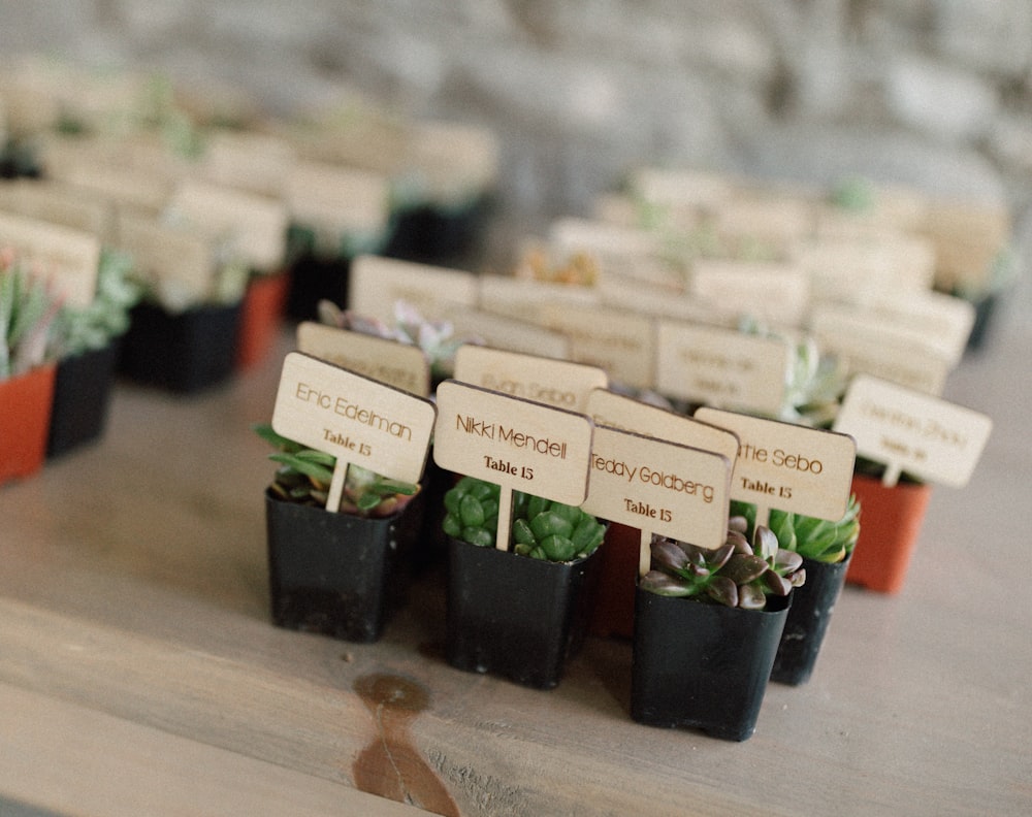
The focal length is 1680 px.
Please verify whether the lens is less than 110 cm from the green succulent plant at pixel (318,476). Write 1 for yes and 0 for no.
1
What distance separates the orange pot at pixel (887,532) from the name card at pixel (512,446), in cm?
20.6 cm
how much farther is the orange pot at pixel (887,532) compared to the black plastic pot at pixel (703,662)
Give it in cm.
11.4 cm
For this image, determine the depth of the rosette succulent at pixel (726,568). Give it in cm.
65.4 cm
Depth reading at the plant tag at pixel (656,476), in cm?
64.9 cm
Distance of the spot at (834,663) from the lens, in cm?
72.1 cm
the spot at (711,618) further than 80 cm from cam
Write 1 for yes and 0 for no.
0
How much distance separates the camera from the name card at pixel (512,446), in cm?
66.2 cm
